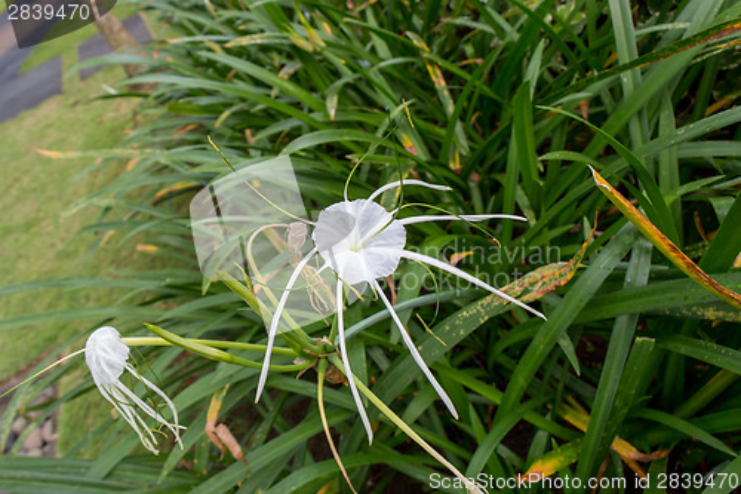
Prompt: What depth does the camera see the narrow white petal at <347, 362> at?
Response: 33.5 cm.

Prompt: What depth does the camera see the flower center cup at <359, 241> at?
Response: 36.5 cm.

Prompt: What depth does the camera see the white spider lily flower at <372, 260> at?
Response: 35.8 cm.

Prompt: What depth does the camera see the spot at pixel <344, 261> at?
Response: 36.0 cm.

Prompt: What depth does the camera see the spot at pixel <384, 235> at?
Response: 36.4 cm.

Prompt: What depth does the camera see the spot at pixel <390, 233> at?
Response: 36.4 cm.

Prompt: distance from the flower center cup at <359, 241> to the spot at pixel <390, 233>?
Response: 2.1 cm.

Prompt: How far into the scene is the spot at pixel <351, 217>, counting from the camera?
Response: 36.0 cm.

